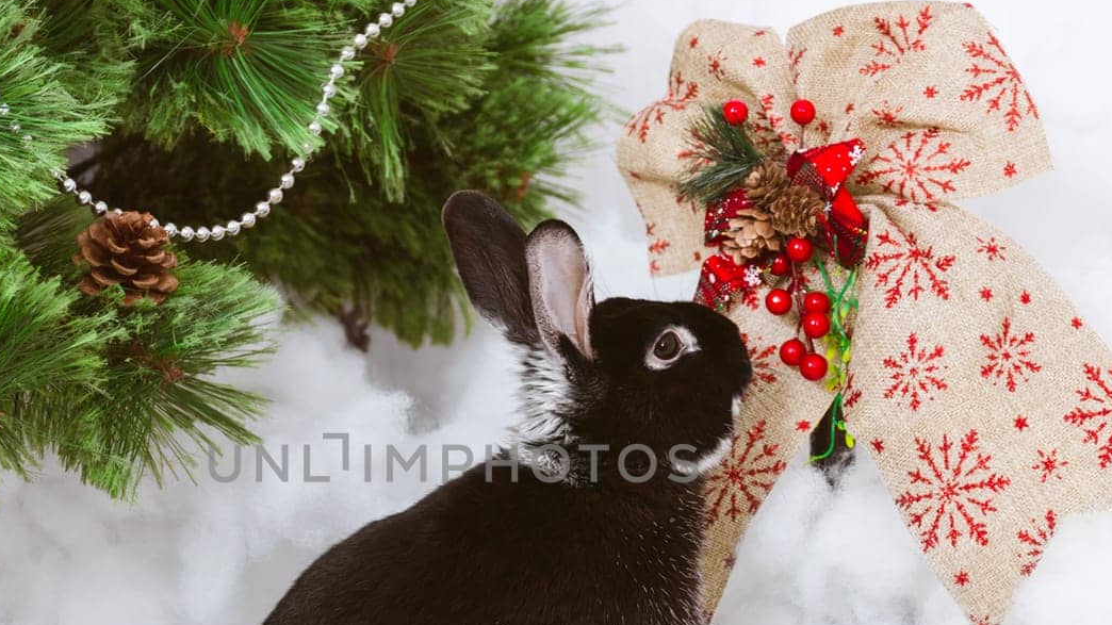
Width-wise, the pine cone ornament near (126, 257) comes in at 4.7 centimeters.
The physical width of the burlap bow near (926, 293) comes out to 25.1 centimeters.
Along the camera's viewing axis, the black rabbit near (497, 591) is 87.0 centimeters out.
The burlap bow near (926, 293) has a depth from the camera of 88.8 centimeters.
